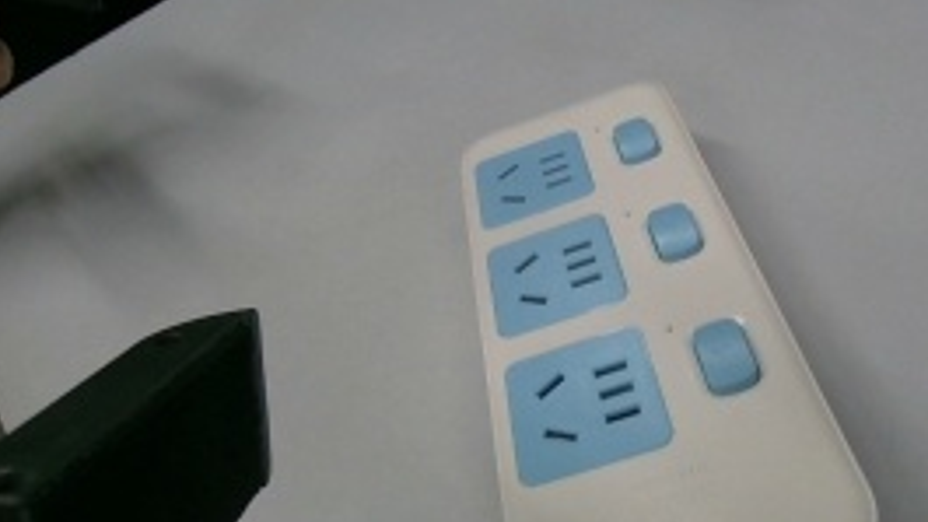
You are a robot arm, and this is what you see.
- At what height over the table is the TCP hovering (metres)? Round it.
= 0.08
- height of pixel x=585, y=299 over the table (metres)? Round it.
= 0.03
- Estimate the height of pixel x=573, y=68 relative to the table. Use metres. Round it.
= 0.00
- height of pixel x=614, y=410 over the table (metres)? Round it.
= 0.03
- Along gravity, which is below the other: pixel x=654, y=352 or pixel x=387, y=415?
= pixel x=387, y=415
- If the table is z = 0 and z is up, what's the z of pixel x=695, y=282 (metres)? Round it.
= 0.03
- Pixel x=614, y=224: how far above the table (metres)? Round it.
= 0.03
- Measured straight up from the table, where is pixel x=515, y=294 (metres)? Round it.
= 0.03
